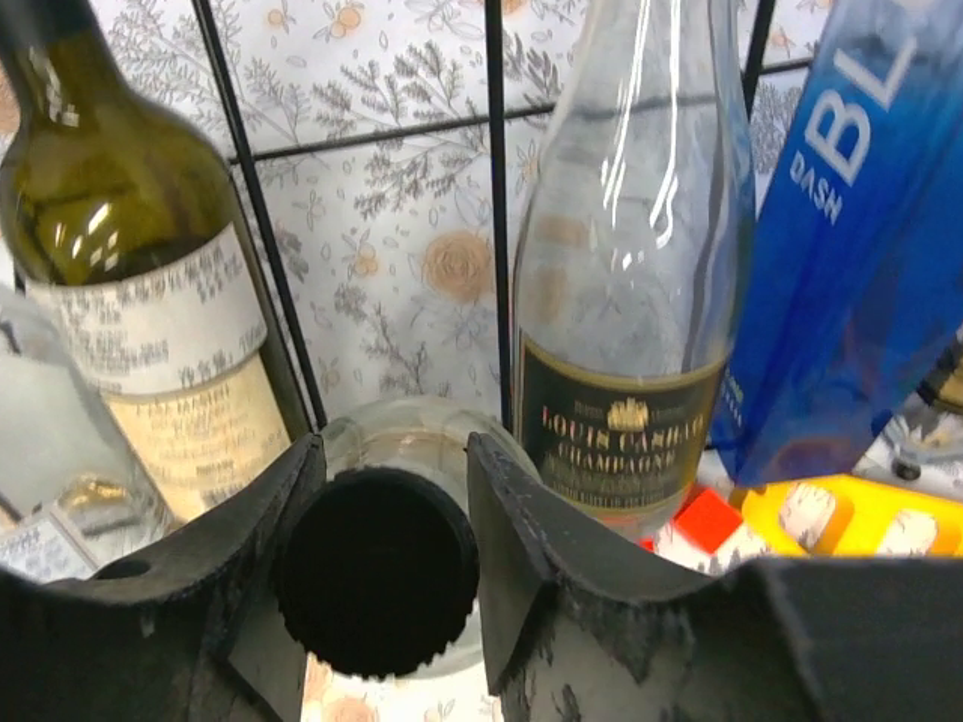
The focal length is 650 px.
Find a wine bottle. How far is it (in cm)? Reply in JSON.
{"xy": [119, 211], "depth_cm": 18.5}
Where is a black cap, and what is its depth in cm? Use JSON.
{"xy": [376, 572], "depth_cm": 9.3}
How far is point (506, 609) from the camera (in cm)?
8.9
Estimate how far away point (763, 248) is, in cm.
25.8
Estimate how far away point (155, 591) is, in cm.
6.3
